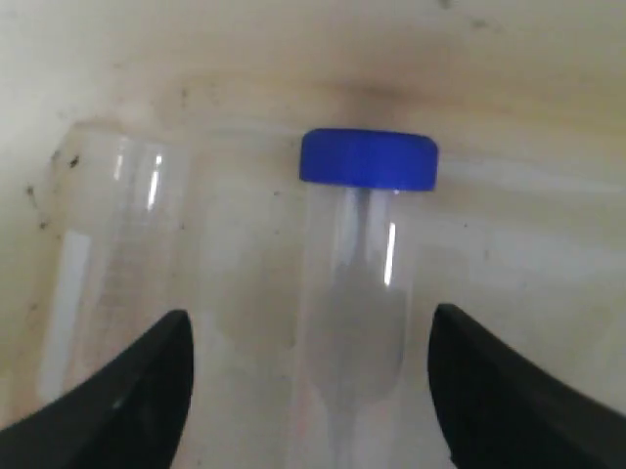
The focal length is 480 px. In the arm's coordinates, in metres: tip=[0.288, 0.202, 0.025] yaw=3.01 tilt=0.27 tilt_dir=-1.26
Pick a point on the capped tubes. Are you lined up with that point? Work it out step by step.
Capped tubes: pixel (357, 294)
Spot straight below the gripper: (317, 312)
Gap right in the picture ~ 0.011 m
Gap up in the picture ~ 0.006 m
Picture right, in the arm's axes = (cos(yaw), sin(yaw)) = (cos(3.01), sin(3.01)) = (-0.991, 0.131)
Picture up, in the arm's axes = (-sin(yaw), cos(yaw)) = (-0.131, -0.991)
Move = gap right * picture right + gap up * picture up = 0.011 * (-0.991, 0.131) + 0.006 * (-0.131, -0.991) = (-0.012, -0.005) m
Target = tip + move = (0.288, 0.202) + (-0.012, -0.005) = (0.276, 0.197) m
Length of the move = sqrt((-0.012)**2 + (-0.005)**2) = 0.013 m
Lined up (within 0.02 m)? 0.013 < 0.02, so yes
